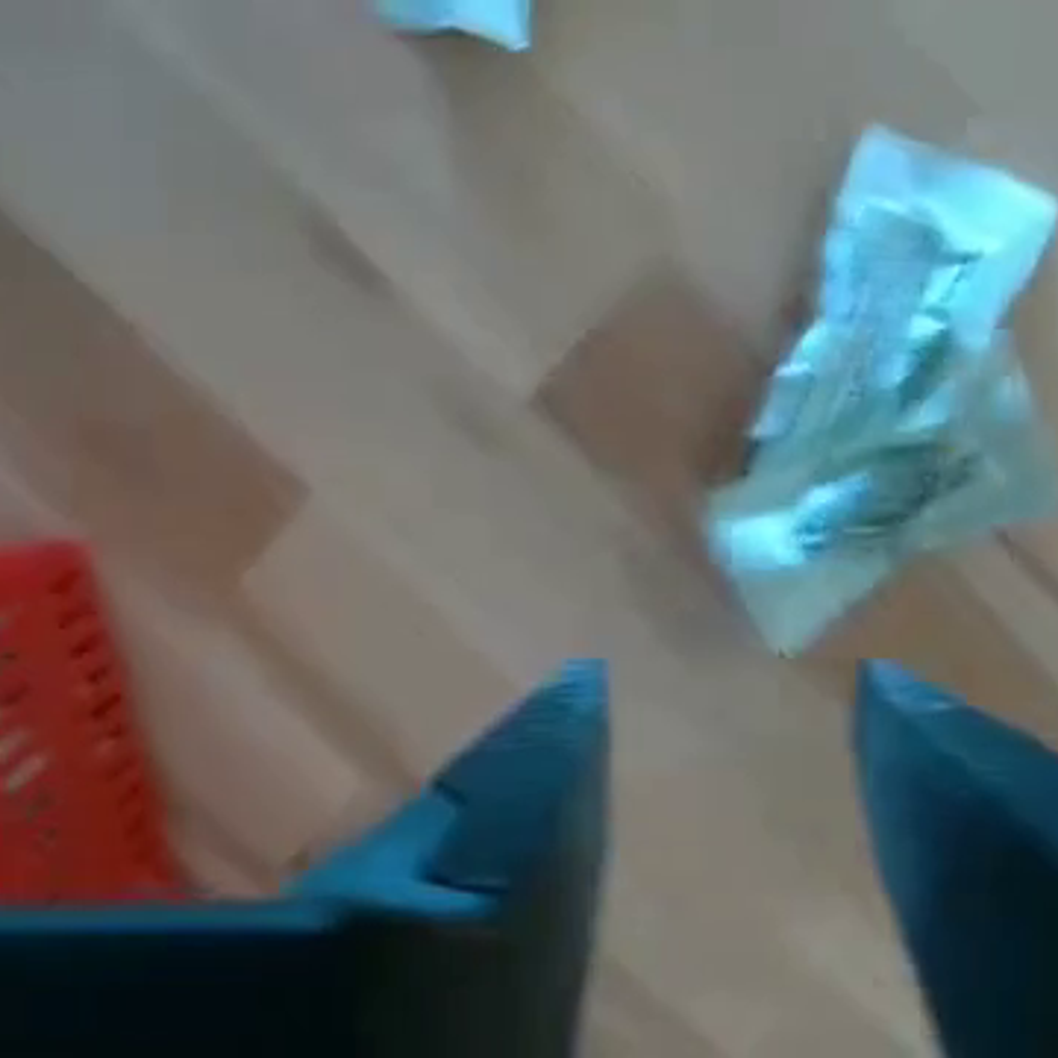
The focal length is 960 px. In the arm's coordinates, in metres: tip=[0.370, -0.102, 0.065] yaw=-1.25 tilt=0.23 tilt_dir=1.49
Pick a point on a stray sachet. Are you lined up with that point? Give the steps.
Stray sachet: at (903, 459)
Spot straight below the gripper: (789, 535)
Gap right in the picture ≈ 0.020 m
Gap up in the picture ≈ 0.015 m
Picture right, in the arm's axes = (cos(yaw), sin(yaw)) = (cos(-1.25), sin(-1.25)) = (0.315, -0.949)
Picture up, in the arm's axes = (-sin(yaw), cos(yaw)) = (0.949, 0.315)
Move = gap right × picture right + gap up × picture up = 0.020 × (0.315, -0.949) + 0.015 × (0.949, 0.315) = (0.021, -0.014) m
Target = tip + move = (0.370, -0.102) + (0.021, -0.014) = (0.391, -0.116) m
Length of the move = √(0.021² + (-0.014)²) = 0.025 m
Lined up (within 0.02 m)? 0.025 ≥ 0.02, so no
